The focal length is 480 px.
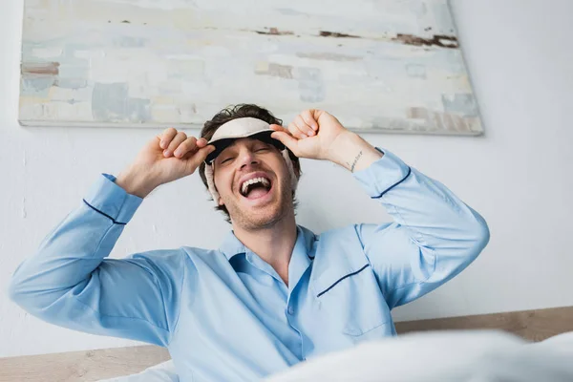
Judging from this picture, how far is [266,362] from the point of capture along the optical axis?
2.82 ft

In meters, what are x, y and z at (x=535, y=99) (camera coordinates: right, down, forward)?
(0.86, -0.32, 1.65)

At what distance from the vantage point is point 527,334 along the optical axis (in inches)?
51.0

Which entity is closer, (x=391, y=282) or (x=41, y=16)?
(x=391, y=282)

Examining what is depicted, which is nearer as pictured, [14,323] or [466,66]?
[14,323]

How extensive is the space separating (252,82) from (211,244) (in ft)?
1.56

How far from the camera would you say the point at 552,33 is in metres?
1.78

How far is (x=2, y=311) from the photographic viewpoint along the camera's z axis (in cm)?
103

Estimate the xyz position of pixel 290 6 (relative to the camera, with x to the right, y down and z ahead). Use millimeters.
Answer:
(13, -576, 1484)

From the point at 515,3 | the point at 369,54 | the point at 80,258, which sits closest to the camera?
the point at 80,258

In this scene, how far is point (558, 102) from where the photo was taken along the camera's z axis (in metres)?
1.66

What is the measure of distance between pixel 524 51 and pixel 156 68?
130 cm

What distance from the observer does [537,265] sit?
1432 mm

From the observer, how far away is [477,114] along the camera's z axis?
153 cm

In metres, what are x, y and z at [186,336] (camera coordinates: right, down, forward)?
(-0.19, 0.28, 0.90)

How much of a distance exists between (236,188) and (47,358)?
534mm

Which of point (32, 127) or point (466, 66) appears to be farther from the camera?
point (466, 66)

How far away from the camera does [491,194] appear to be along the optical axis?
1.46 m

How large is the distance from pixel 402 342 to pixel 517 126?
59.1 inches

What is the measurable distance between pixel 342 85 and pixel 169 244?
27.3 inches

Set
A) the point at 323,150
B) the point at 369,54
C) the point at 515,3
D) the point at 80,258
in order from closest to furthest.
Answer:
the point at 80,258 → the point at 323,150 → the point at 369,54 → the point at 515,3

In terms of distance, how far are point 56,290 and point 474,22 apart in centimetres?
159

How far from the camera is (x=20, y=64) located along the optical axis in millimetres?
1194
